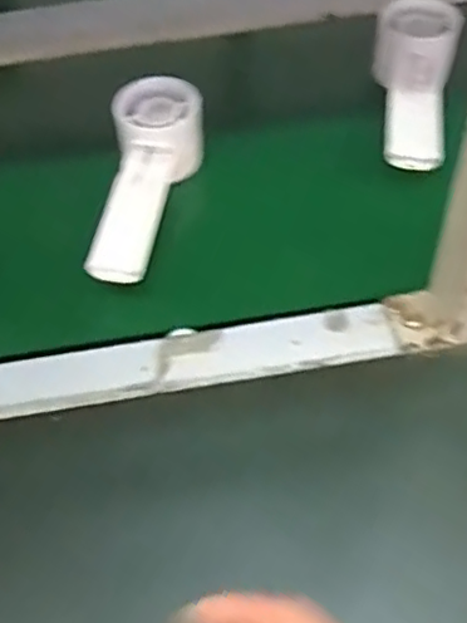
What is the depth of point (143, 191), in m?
0.47
